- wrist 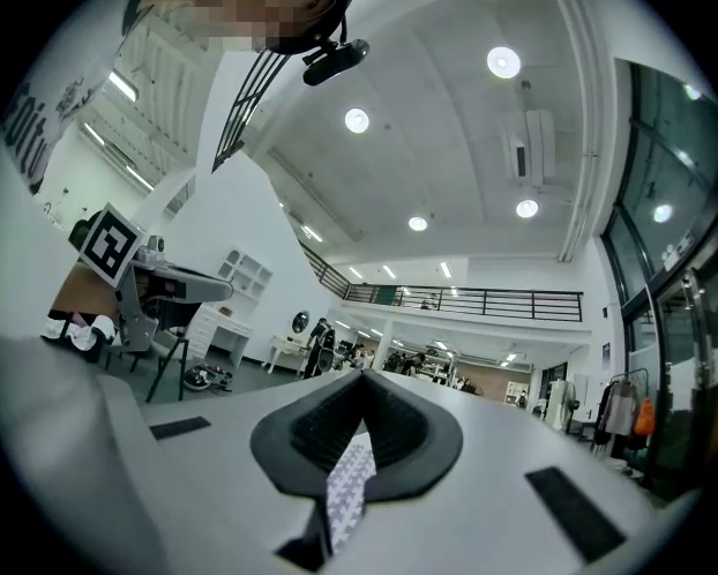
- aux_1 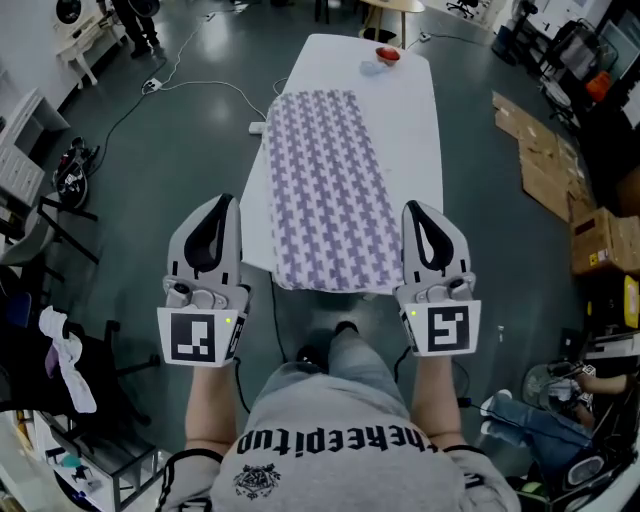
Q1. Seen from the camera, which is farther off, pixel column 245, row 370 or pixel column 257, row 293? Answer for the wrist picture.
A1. pixel column 257, row 293

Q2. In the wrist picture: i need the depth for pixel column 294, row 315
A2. 4.35 m

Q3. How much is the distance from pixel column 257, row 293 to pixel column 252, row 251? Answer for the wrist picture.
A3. 0.98 m

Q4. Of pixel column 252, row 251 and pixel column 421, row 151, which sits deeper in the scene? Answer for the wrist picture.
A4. pixel column 252, row 251

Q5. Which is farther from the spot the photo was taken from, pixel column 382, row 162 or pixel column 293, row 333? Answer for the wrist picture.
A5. pixel column 293, row 333

